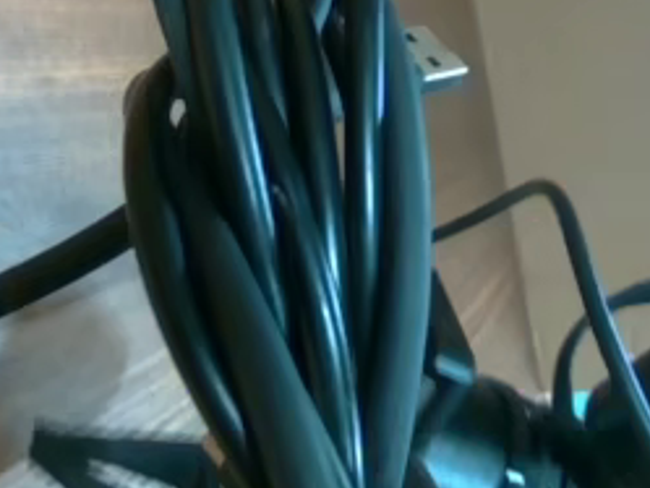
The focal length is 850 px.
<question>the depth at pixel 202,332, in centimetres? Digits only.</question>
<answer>7.4</answer>
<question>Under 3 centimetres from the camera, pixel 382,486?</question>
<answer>No</answer>
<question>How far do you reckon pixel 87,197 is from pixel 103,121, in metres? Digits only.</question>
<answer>0.036</answer>
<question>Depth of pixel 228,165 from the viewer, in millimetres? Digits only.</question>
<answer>77</answer>
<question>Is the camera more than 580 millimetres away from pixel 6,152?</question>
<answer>No</answer>
